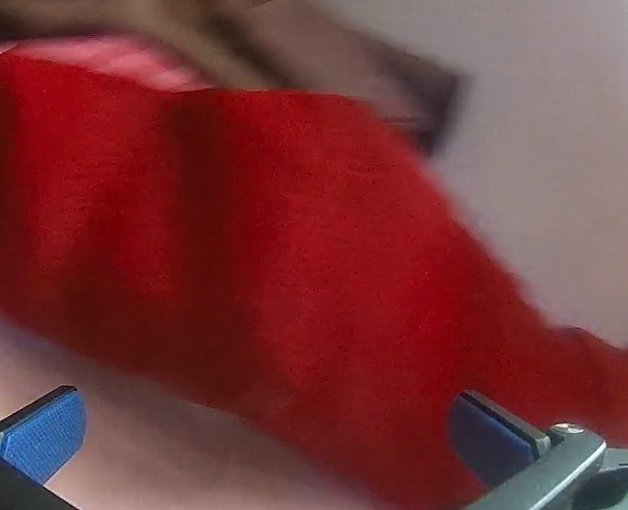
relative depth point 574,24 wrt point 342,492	26.3 cm
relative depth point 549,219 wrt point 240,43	9.3 cm
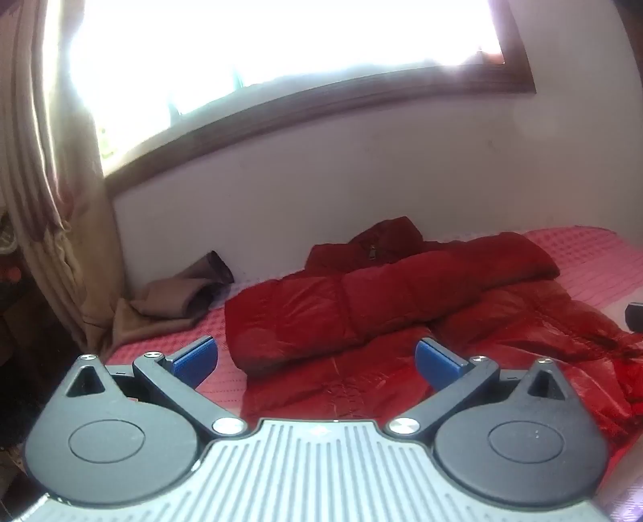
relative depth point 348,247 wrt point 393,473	56.9 cm
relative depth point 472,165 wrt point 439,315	17.4 cm
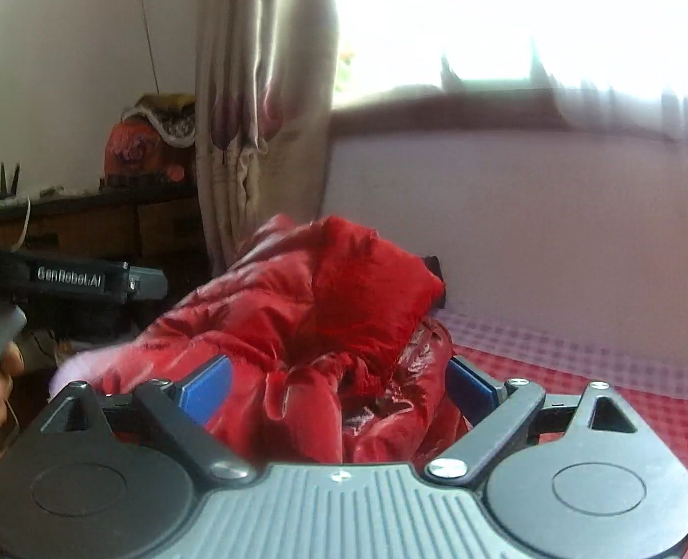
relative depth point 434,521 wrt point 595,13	-32.1 cm
